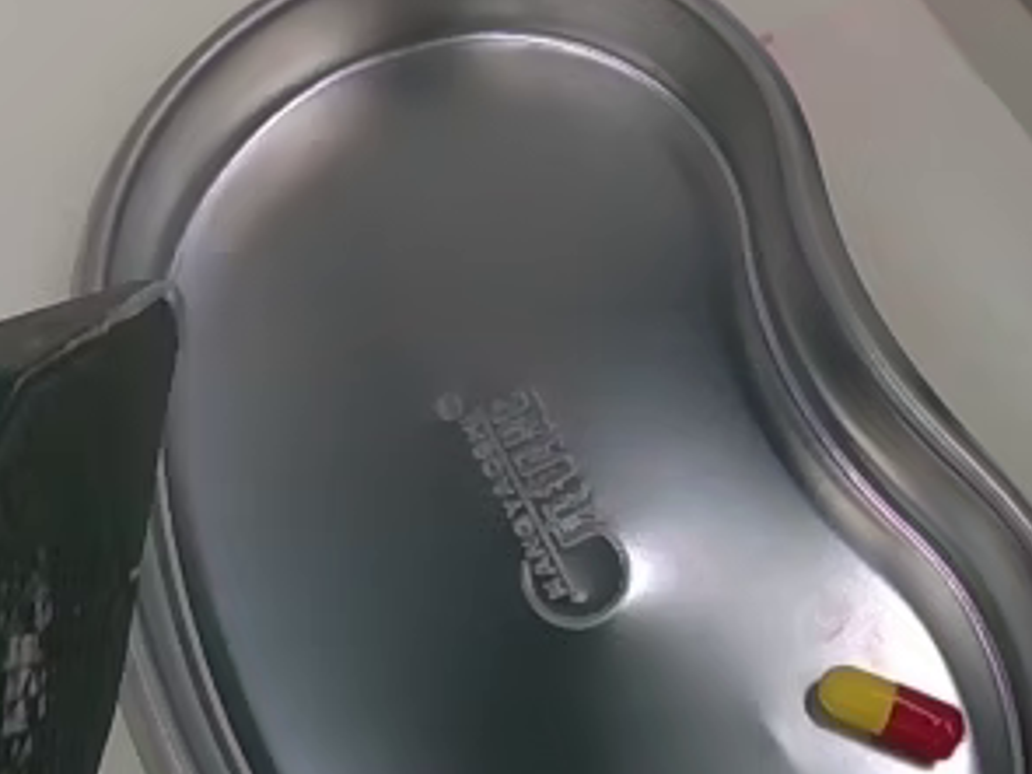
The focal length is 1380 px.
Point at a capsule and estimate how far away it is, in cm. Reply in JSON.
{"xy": [872, 705], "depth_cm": 17.9}
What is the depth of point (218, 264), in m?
0.219
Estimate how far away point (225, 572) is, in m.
0.193
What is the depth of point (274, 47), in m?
0.228
